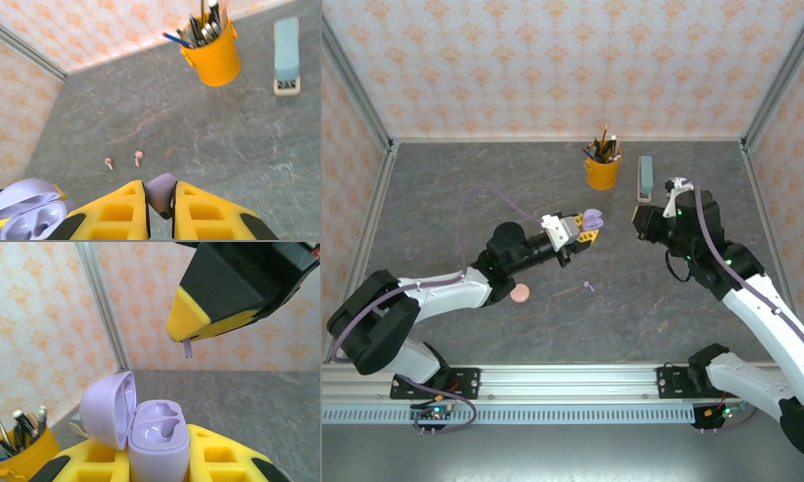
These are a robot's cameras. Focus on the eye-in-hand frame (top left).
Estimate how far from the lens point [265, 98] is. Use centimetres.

36.0 centimetres.

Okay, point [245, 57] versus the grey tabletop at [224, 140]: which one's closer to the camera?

The grey tabletop at [224, 140].

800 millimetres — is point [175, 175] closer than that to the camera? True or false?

True.

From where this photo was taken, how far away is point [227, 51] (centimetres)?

35.7 centimetres.

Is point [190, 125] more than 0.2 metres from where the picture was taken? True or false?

True.

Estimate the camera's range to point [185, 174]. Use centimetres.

36.9 centimetres.

